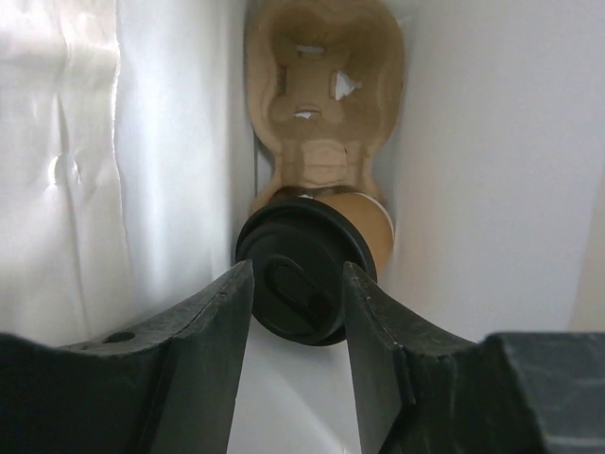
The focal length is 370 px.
Tell me which of the surface at (519,418) and the surface at (188,335) sits nearer to the lens. Answer in a sentence. -> That's the surface at (519,418).
If I'm looking through this camera, how far away is the surface at (168,337)? Tell me briefly. -> Roughly 7.5cm.
What is the true 3D distance from the surface at (183,427) to the surface at (168,337)? Answer in a sentence. -> That's roughly 1.8cm.
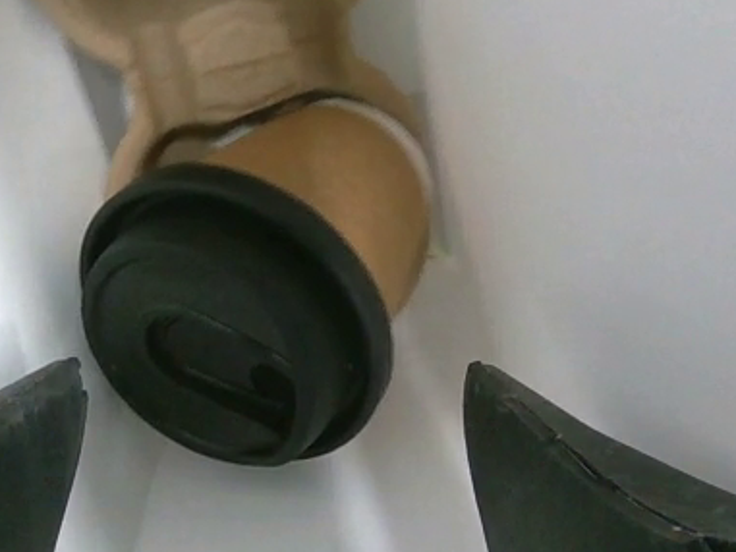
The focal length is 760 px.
Tell me which of the surface at (733,514) and the surface at (64,487) sits nearer to the lens. Answer in a sentence. -> That's the surface at (733,514).
If I'm looking through this camera, how far away is the surface at (522,485)? Tell me briefly. -> Roughly 11.4cm.
What is the true 3D distance from the surface at (733,514) to the surface at (39,514)? Answer in a sentence. -> That's roughly 10.2cm.
